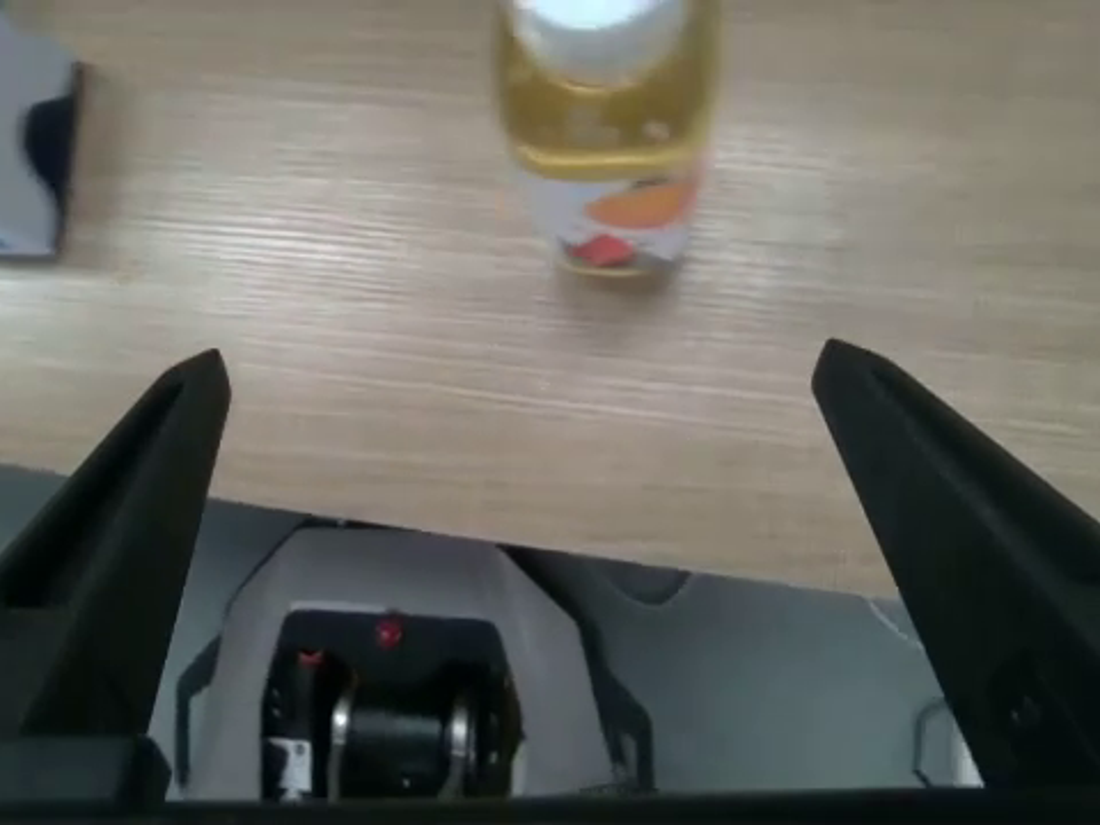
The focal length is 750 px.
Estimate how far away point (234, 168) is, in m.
0.385
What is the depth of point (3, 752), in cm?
5.9
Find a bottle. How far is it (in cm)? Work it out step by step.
Location: (615, 127)
Edges: (507, 138), (706, 138)
Size in pixels = 706 − 507 = 199 px
Real size ≈ 5.3 cm
Distance from the camera = focal length × real size ÷ size in pixels = 750 × 5.3 ÷ 199 = 20.0 cm
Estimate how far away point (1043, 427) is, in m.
0.293
